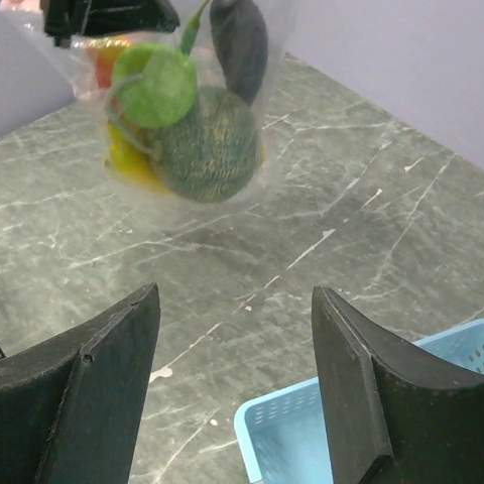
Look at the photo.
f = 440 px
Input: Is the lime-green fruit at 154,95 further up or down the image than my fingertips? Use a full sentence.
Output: In the image, the lime-green fruit at 154,95 appears further up.
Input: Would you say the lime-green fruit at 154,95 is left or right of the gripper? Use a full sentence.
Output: Relative to the gripper, the lime-green fruit at 154,95 is on the left.
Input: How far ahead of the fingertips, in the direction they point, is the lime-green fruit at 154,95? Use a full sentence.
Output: Ignoring sideways offset, the lime-green fruit at 154,95 is ahead of the fingertips along the gripper's axis by 10in.
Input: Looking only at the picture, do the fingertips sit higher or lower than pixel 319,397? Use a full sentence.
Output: The fingertips are higher in the picture.
